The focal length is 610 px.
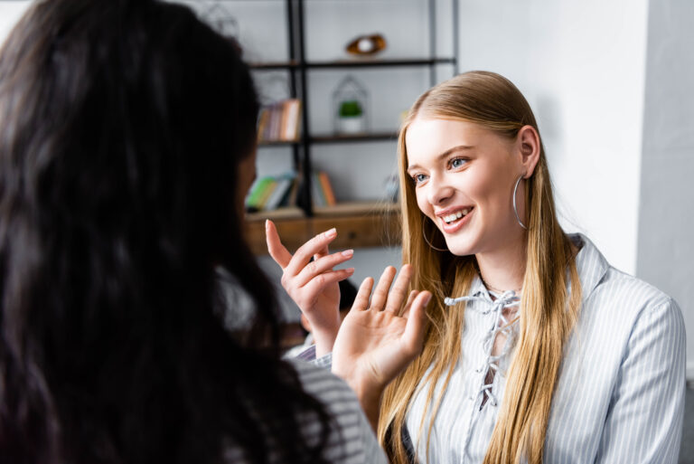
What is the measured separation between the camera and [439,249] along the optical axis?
1.48 m

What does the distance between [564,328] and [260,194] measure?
9.47ft

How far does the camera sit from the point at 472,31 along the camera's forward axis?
4082mm

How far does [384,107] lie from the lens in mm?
4176

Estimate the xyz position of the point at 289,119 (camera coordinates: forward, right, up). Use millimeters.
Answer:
(3818, -357, 698)

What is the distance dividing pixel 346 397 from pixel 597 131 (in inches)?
109

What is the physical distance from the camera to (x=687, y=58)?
8.61ft

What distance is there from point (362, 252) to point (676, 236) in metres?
2.09

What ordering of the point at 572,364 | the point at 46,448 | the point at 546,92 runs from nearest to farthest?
1. the point at 46,448
2. the point at 572,364
3. the point at 546,92

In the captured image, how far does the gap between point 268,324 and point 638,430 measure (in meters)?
0.79

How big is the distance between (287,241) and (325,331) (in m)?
2.58

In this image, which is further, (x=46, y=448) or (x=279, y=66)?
(x=279, y=66)

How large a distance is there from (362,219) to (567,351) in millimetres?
2655

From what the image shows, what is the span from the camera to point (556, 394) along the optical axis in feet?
3.87

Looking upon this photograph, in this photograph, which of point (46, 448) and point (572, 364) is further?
point (572, 364)

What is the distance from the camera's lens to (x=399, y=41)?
13.5 feet

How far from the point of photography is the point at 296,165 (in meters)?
4.13

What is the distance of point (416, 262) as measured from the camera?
57.6 inches

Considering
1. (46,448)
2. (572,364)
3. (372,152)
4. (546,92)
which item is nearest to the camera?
(46,448)

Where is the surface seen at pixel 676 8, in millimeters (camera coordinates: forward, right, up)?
(2598, 1395, 945)

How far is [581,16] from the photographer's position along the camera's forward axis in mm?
3127

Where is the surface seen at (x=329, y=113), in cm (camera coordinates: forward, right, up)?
(416, -12, 80)

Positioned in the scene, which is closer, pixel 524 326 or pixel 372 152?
pixel 524 326
